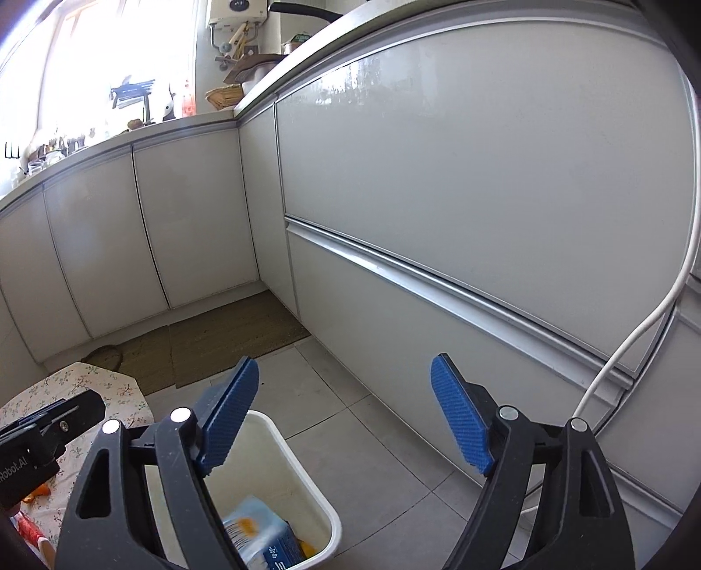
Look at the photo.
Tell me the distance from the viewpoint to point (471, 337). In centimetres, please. 28.5 cm.
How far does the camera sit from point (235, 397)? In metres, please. 0.084 m.
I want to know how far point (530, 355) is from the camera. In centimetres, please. 21.8 cm.
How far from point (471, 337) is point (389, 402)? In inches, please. 11.1 in.
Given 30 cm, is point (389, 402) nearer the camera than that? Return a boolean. False
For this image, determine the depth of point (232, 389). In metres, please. 0.085 m.
